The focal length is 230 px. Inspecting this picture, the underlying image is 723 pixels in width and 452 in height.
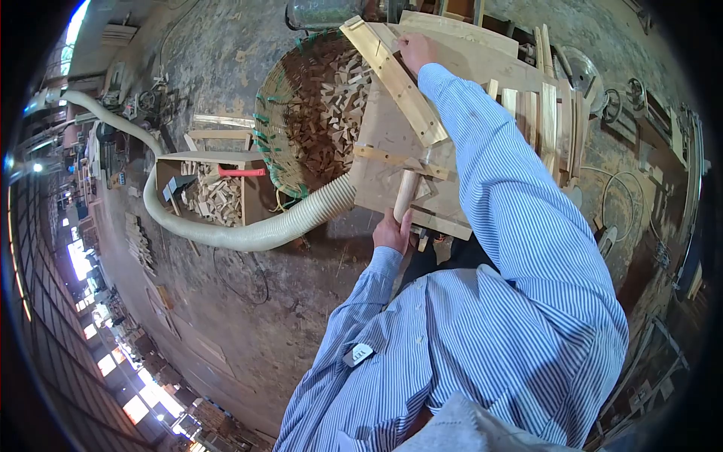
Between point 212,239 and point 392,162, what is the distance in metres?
1.169

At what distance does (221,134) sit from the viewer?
5.461 ft

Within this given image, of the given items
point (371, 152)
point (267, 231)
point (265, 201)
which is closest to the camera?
point (371, 152)

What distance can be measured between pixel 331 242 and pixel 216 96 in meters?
1.754

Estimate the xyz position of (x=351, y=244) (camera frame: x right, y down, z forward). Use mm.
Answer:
(-78, 117, 1618)

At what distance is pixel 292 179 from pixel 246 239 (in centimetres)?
36.3

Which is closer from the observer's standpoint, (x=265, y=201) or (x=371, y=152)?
(x=371, y=152)

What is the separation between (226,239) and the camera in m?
1.094

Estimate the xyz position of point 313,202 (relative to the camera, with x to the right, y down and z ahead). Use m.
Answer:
(-0.194, -0.101, 0.902)

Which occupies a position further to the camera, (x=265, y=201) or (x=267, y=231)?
(x=265, y=201)

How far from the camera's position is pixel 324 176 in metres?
1.181

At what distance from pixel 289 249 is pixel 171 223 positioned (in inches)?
39.68

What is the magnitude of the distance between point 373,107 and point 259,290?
2047 mm

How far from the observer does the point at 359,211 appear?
1.554 meters

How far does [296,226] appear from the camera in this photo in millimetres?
878

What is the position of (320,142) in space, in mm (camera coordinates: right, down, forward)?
(-223, -452, 1163)

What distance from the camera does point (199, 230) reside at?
119.8 centimetres

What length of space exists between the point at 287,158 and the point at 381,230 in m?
0.760

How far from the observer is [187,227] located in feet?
4.075

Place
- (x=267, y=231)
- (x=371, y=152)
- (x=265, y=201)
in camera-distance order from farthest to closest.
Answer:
(x=265, y=201), (x=267, y=231), (x=371, y=152)

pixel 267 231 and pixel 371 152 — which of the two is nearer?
pixel 371 152

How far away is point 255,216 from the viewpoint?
1238mm

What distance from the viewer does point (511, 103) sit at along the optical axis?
1.311 ft
